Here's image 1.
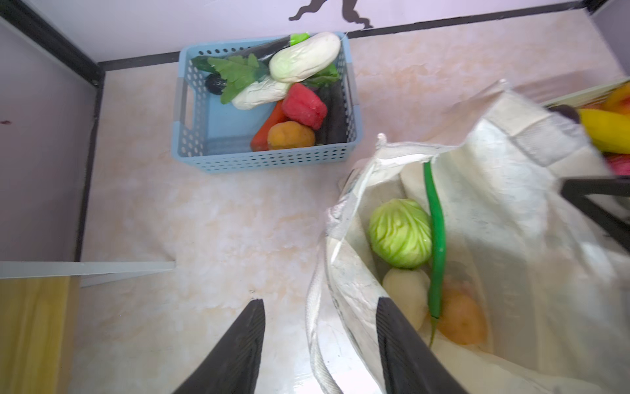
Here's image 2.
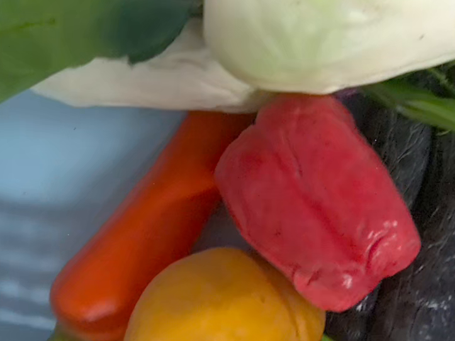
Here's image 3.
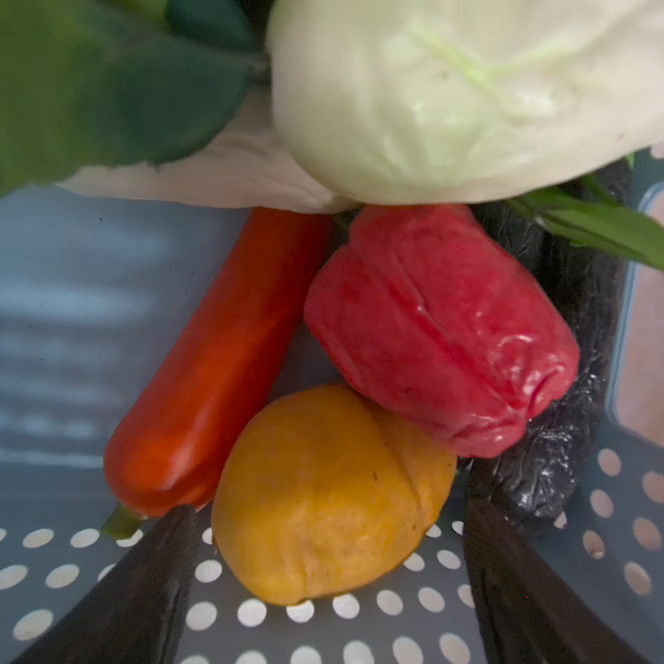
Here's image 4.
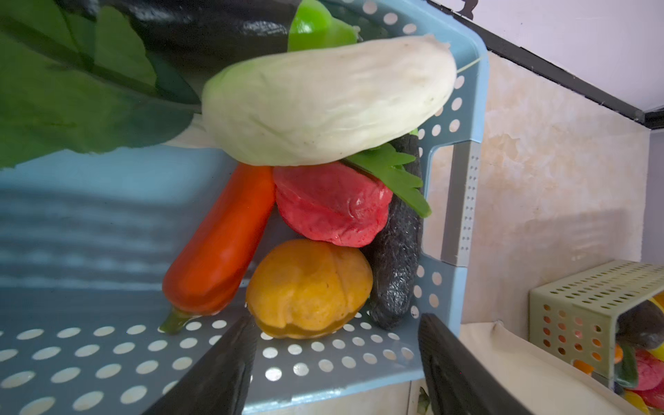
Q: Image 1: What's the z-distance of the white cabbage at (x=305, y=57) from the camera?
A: 14 inches
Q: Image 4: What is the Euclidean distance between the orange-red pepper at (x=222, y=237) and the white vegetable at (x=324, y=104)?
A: 4 inches
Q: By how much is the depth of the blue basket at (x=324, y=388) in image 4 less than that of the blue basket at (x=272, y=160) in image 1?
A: 10 inches
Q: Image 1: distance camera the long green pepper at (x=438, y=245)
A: 12 inches
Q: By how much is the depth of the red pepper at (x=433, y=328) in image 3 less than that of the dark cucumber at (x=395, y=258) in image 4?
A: 3 inches
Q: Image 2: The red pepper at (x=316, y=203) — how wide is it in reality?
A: 2 inches
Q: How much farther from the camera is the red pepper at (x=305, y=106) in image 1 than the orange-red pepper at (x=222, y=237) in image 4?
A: 9 inches
